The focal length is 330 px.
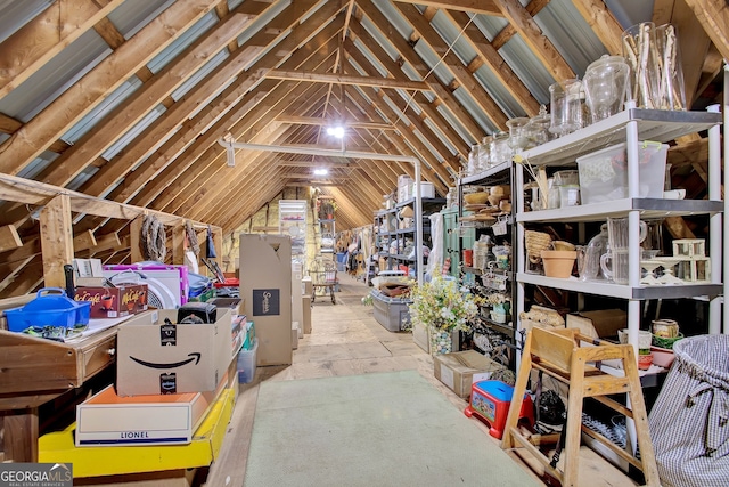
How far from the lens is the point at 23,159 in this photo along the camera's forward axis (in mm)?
2230

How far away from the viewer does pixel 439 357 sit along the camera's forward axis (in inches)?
121

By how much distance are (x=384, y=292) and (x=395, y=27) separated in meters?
3.56

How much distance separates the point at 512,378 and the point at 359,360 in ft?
5.34

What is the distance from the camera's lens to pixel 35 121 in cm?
225

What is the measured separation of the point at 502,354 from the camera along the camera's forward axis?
3059 mm

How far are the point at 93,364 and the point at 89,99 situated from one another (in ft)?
5.91

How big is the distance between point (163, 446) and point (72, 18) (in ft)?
7.35

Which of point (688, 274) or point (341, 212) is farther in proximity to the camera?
point (341, 212)

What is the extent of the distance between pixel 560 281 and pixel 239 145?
406 cm

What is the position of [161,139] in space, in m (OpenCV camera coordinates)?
(-2.05, -1.05, 3.37)

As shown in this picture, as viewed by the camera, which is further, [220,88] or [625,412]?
[220,88]

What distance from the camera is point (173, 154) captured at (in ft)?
12.7

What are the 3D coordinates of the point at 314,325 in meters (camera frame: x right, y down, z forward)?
(-0.77, 1.27, 5.16)

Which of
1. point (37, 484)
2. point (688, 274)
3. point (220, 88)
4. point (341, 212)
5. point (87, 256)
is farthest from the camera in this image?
point (341, 212)

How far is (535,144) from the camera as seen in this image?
9.07ft

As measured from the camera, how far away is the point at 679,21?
6.70 feet

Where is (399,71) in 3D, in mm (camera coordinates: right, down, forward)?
(495, -2450, 4754)

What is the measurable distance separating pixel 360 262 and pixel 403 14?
358 inches

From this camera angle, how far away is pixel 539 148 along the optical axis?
2459 millimetres

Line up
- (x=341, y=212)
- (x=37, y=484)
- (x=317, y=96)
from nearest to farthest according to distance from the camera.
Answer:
(x=37, y=484), (x=317, y=96), (x=341, y=212)

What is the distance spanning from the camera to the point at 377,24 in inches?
159

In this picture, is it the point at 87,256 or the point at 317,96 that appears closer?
the point at 87,256
